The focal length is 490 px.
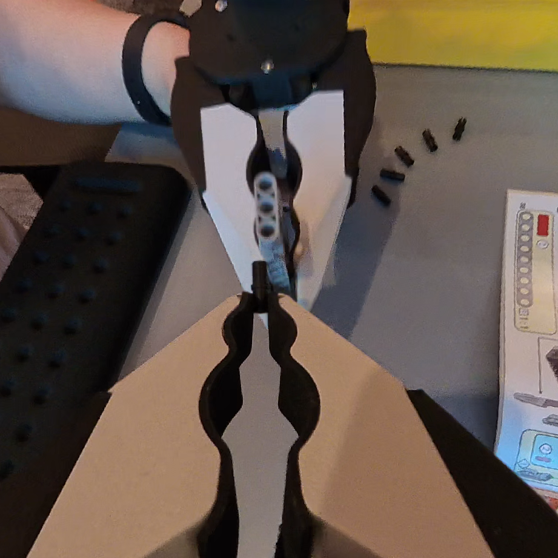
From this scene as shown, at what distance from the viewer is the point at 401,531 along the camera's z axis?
0.065 meters

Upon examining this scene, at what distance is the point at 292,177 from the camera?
0.265 meters

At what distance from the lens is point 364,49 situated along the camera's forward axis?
23.1cm

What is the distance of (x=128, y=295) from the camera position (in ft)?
0.988

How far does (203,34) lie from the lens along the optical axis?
0.787ft

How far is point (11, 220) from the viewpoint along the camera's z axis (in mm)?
445

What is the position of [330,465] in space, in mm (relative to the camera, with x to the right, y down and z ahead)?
(8, 31, 76)

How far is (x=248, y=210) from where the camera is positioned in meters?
0.209

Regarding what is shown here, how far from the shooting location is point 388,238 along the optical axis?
1.038 feet

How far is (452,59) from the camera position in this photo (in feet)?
1.247

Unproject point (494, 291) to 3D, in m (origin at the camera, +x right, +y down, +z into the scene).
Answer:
(0.125, 0.010, 0.287)
